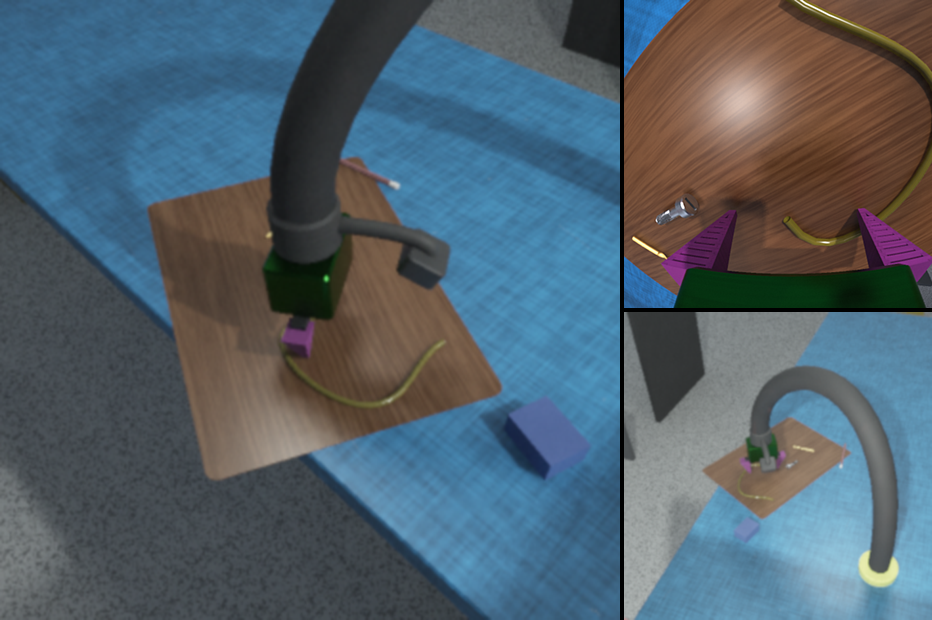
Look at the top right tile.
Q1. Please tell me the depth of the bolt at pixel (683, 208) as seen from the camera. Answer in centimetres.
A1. 11.8 centimetres.

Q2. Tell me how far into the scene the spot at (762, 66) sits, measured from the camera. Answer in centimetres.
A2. 9.2 centimetres.

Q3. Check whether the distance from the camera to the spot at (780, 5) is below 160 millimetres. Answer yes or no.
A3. Yes.

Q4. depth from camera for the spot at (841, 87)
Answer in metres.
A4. 0.092 metres.

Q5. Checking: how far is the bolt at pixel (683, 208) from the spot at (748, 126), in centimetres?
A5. 6.6 centimetres.

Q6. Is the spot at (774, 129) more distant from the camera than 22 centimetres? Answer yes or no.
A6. No.

